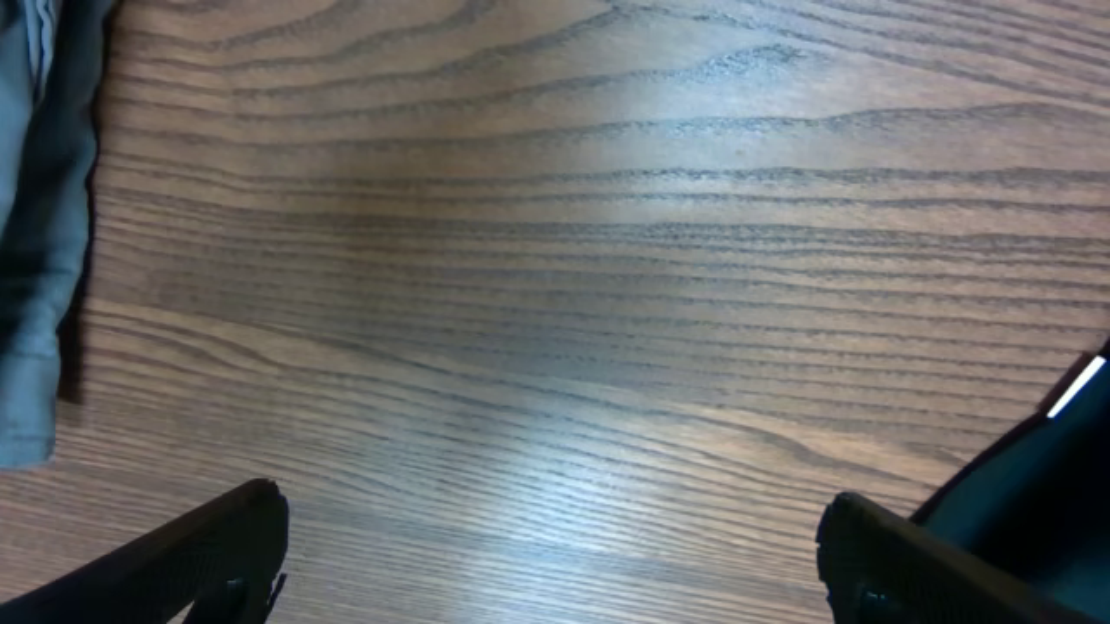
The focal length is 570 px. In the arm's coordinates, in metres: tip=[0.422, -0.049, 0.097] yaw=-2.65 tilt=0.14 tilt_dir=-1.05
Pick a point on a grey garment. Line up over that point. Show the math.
Grey garment: at (56, 156)
Where the gripper would land: (556, 319)
Offset right in the picture ≈ -0.152 m
Offset up in the picture ≈ 0.054 m
Picture right, in the arm's axes = (cos(yaw), sin(yaw)) = (cos(-2.65), sin(-2.65)) = (-0.882, -0.472)
Picture up, in the arm's axes = (-sin(yaw), cos(yaw)) = (0.472, -0.882)
Move = offset right × picture right + offset up × picture up = -0.152 × (-0.882, -0.472) + 0.054 × (0.472, -0.882) = (0.160, 0.024) m
Goal = tip + move = (0.422, -0.049) + (0.160, 0.024) = (0.582, -0.025) m
Length of the move = √(0.160² + 0.024²) = 0.162 m
Already lined up (within 0.02 m)? 0.162 ≥ 0.02, so no
